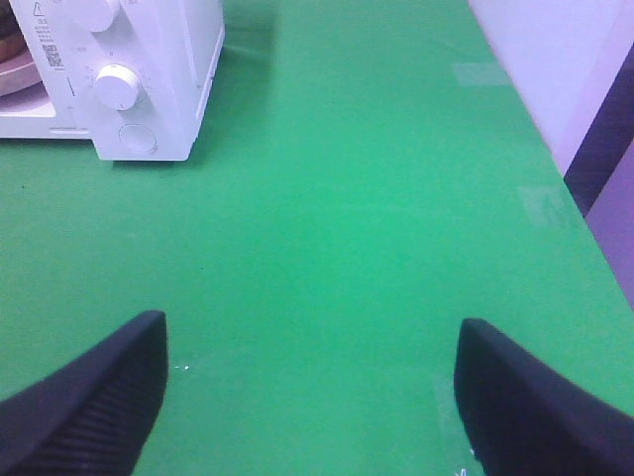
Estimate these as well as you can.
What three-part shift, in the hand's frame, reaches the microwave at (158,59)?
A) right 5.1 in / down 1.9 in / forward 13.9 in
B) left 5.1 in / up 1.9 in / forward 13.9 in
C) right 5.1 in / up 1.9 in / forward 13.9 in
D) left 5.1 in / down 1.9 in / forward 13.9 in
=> B)
